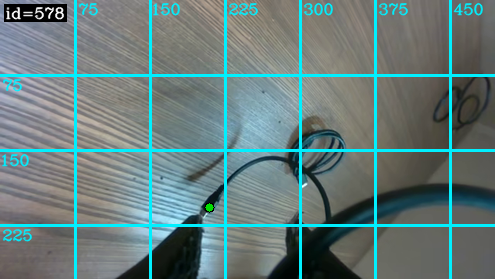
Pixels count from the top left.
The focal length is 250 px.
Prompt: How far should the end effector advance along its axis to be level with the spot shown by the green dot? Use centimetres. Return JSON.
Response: {"estimate_cm": 20.5}

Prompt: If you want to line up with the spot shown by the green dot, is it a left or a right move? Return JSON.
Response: {"estimate": "left"}

